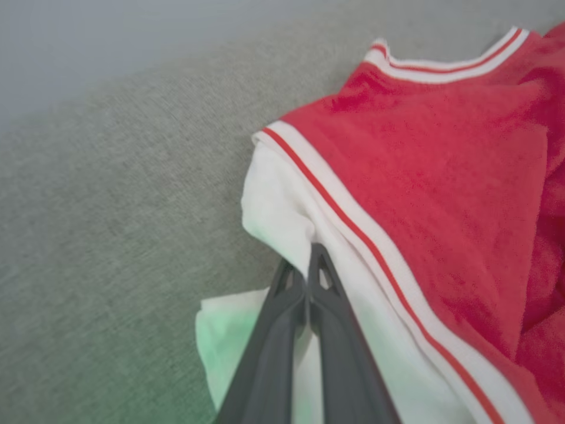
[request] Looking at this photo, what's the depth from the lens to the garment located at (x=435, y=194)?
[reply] Approximately 5.3 in
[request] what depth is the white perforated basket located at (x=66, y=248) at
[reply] Not found
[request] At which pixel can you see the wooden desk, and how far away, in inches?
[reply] Not in the image
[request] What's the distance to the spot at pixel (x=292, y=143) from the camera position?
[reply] Approximately 5.5 in
